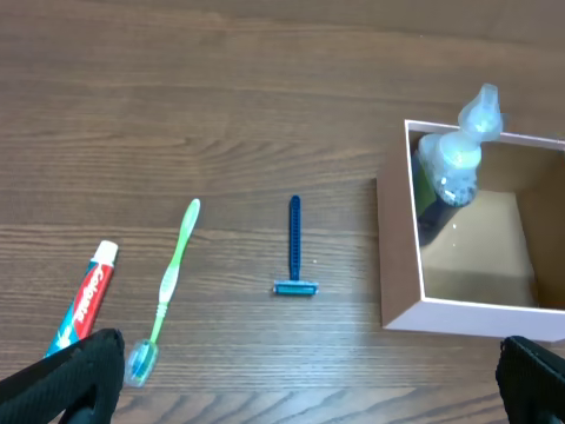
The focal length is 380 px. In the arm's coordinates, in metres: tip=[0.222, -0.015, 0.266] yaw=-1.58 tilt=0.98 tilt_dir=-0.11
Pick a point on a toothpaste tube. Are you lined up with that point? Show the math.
Toothpaste tube: pixel (84, 303)
Spot straight below the gripper: (264, 406)
Gap right in the image ≈ -0.166 m
Gap up in the image ≈ 0.078 m
Image right, in the arm's axes = (cos(yaw), sin(yaw)) = (cos(-1.58), sin(-1.58)) = (-0.009, -1.000)
Image up, in the arm's axes = (-sin(yaw), cos(yaw)) = (1.000, -0.009)
Move = gap right * image right + gap up * image up = -0.166 * (-0.009, -1.000) + 0.078 * (1.000, -0.009) = (0.079, 0.165) m
Target = tip + move = (0.222, -0.015) + (0.079, 0.165) = (0.301, 0.150) m
Distance to move = sqrt(0.079^2 + 0.165^2) = 0.183 m
Lined up (within 0.02 m)? 0.183 >= 0.02, so no
